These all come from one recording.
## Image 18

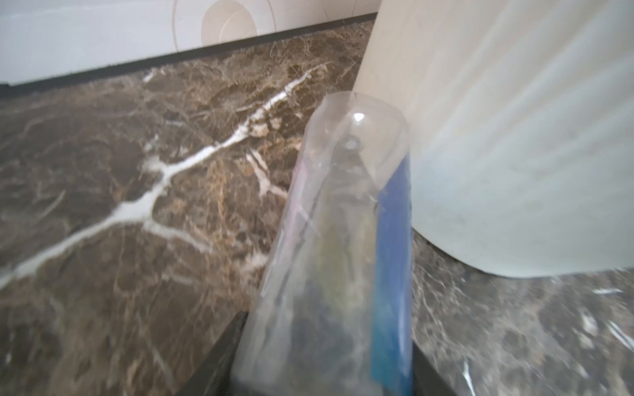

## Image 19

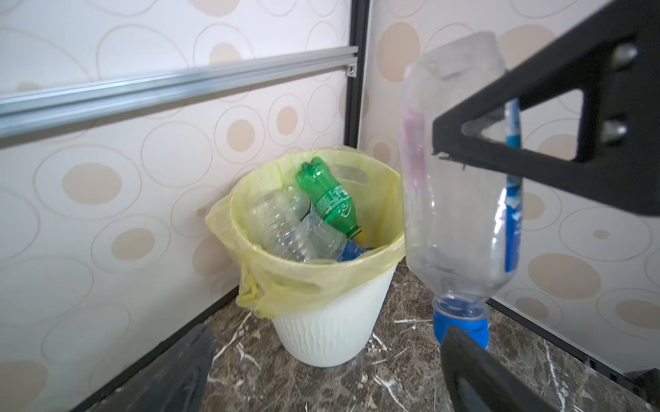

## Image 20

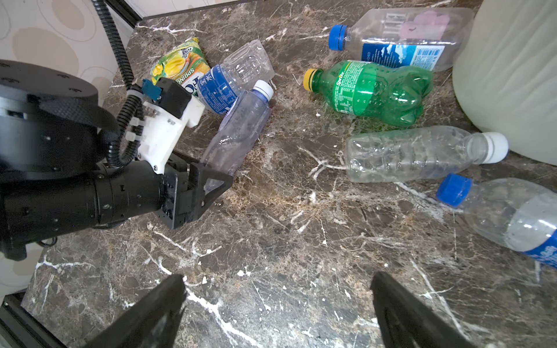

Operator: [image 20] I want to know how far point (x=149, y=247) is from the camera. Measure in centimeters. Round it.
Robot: About 35 centimeters from the camera.
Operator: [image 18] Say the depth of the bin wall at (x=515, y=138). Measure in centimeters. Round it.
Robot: 8 centimeters or so.
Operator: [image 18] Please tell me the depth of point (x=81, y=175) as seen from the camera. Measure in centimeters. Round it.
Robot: That's 12 centimeters.
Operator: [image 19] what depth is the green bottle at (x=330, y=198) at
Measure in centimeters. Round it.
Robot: Its depth is about 39 centimeters.
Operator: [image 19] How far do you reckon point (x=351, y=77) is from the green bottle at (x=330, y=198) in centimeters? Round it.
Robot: About 35 centimeters, straight-line.
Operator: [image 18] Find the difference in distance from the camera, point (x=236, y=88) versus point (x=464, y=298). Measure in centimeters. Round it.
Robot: Close to 3 centimeters.
